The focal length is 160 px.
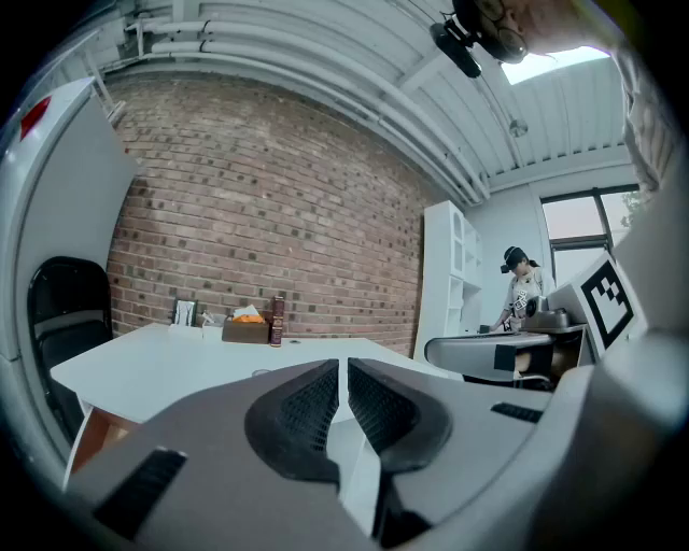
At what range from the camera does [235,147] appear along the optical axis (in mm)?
638

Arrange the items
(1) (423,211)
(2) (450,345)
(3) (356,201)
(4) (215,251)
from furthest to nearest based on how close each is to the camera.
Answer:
(1) (423,211), (3) (356,201), (4) (215,251), (2) (450,345)

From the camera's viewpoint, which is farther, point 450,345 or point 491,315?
point 491,315

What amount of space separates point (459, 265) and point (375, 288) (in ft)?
2.776

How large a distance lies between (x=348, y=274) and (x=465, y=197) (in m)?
2.022

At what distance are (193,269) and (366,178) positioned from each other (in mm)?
1192

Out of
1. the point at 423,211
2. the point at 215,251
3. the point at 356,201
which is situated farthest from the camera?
the point at 423,211

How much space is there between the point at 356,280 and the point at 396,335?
588 mm

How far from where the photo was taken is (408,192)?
1.302m

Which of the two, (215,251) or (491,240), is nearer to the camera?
(215,251)

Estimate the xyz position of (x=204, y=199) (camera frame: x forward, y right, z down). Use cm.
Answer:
(59.1, -67.2, -37.3)

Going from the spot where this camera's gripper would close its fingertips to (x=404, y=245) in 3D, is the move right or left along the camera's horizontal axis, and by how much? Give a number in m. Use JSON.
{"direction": "right", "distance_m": 0.471}

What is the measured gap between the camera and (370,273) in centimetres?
107.7

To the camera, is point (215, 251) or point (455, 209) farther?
point (455, 209)

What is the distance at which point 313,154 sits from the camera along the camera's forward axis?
86.4cm

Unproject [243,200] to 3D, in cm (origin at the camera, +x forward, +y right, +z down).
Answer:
(69.0, -50.0, -38.2)

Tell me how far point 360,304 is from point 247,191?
3.004 feet

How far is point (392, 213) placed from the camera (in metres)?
1.185

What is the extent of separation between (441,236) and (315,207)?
1016 millimetres

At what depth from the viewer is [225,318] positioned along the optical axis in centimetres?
61.8

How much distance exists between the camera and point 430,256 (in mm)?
1271

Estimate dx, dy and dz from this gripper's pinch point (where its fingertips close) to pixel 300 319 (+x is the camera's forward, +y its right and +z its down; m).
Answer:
(0.732, -0.242, 0.172)

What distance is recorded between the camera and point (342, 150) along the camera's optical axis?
38.15 inches

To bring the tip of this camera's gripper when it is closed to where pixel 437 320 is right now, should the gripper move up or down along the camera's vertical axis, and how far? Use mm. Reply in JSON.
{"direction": "down", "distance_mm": 283}

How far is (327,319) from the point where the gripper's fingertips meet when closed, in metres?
0.840

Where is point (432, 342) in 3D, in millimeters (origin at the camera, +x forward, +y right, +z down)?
(135, 82, 61)

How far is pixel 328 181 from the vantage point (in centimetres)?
91.9
